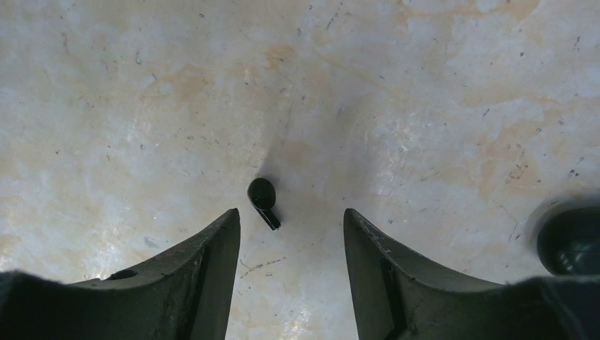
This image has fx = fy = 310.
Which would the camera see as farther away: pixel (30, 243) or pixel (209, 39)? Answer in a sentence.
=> Looking at pixel (30, 243) and pixel (209, 39), the one further back is pixel (30, 243).
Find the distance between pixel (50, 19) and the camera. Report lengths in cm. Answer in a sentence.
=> The image puts pixel (50, 19) at a depth of 15.4 centimetres.
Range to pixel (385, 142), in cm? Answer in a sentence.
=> From where the picture was taken, pixel (385, 142) is about 15.7 centimetres away.
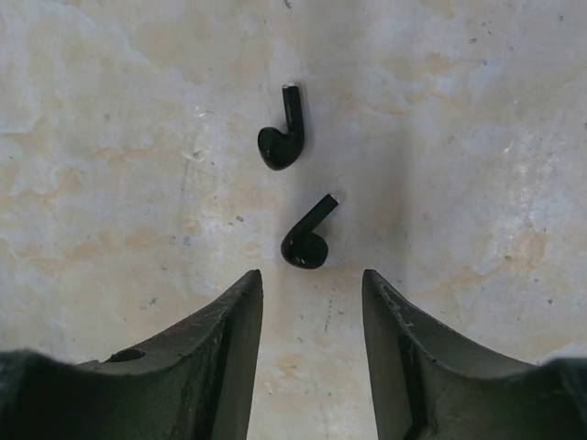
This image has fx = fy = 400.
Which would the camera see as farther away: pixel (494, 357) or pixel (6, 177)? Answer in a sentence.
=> Looking at pixel (494, 357) and pixel (6, 177), the one further back is pixel (6, 177).
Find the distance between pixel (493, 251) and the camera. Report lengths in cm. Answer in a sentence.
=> The image puts pixel (493, 251) at a depth of 14.5 centimetres.
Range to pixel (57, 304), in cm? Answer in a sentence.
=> From where the picture was taken, pixel (57, 304) is about 21.2 centimetres away.
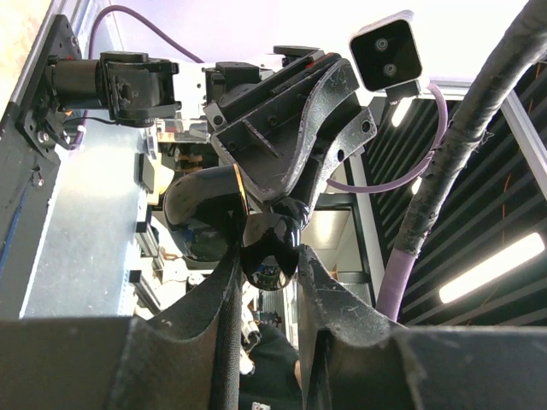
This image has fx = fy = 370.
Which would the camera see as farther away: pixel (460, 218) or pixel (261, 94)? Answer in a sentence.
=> Looking at pixel (460, 218) and pixel (261, 94), the one further back is pixel (460, 218).
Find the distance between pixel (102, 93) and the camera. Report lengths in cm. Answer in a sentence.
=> The image puts pixel (102, 93) at a depth of 45.6 centimetres.
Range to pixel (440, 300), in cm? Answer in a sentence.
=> From where the picture was taken, pixel (440, 300) is about 327.6 centimetres away.
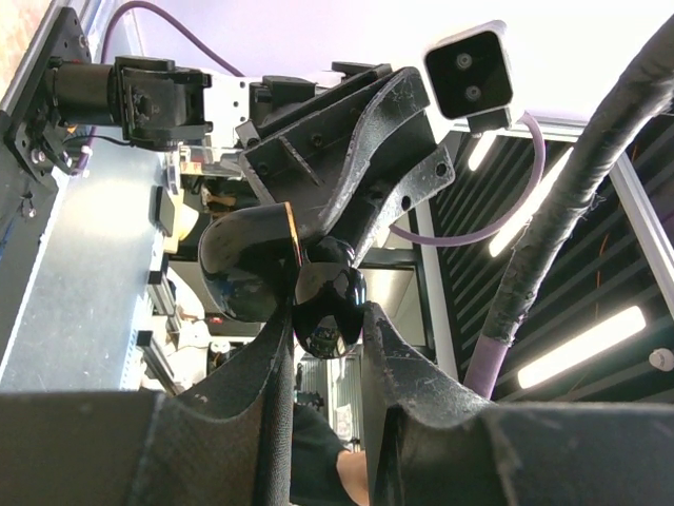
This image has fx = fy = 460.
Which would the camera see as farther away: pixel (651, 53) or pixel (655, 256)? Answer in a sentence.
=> Looking at pixel (651, 53) and pixel (655, 256), the one further back is pixel (655, 256).
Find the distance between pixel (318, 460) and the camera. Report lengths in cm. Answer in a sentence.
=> The image puts pixel (318, 460) at a depth of 118.9 centimetres.
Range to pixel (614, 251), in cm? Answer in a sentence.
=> From where the picture was taken, pixel (614, 251) is about 254.7 centimetres away.
